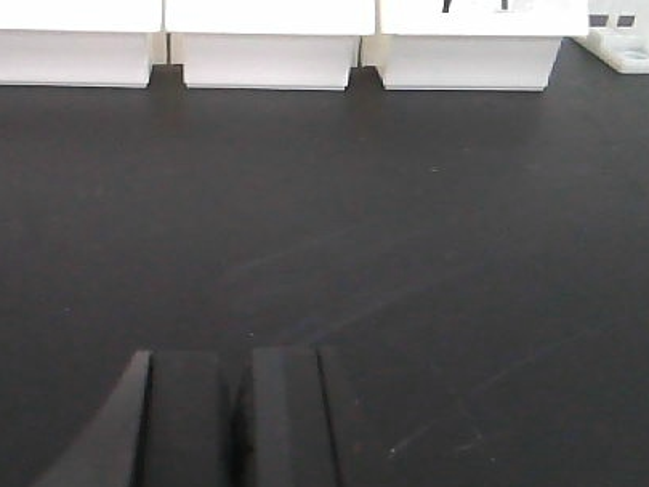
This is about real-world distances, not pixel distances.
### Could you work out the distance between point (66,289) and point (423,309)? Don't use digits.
eighteen centimetres

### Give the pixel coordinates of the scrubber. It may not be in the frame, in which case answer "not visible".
not visible

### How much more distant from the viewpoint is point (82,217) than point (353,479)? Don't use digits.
thirty-five centimetres

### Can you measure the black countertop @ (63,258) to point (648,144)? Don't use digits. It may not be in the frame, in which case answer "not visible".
forty centimetres

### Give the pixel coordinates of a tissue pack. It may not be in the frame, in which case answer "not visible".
not visible

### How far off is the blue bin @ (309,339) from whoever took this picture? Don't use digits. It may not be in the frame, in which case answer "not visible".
not visible

